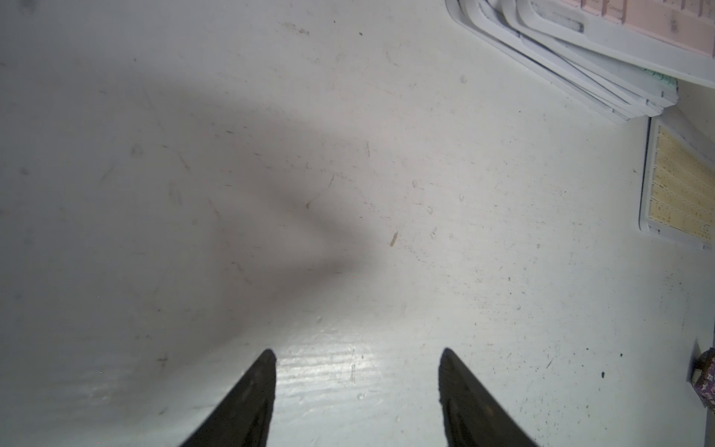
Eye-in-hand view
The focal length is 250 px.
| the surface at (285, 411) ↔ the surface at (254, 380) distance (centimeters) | 5.5 |
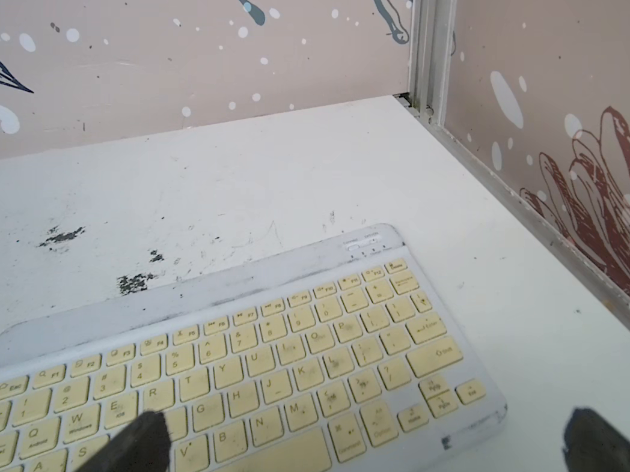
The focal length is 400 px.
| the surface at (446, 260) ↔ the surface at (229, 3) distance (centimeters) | 33.6 |
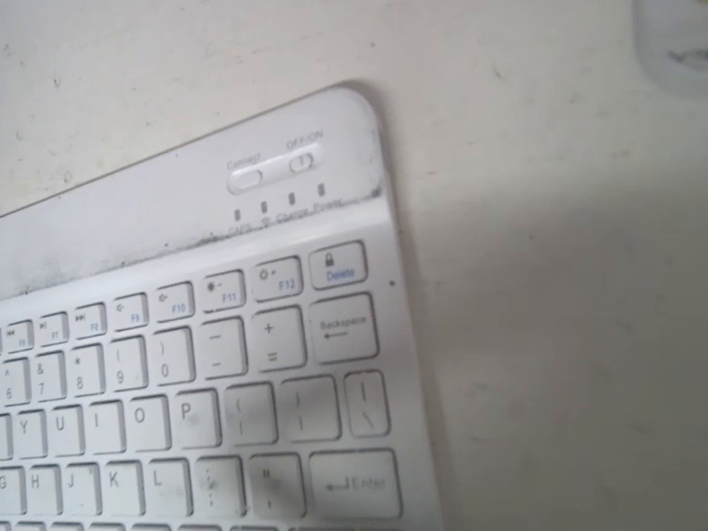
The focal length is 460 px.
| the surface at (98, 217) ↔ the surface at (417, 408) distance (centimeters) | 11.4 |
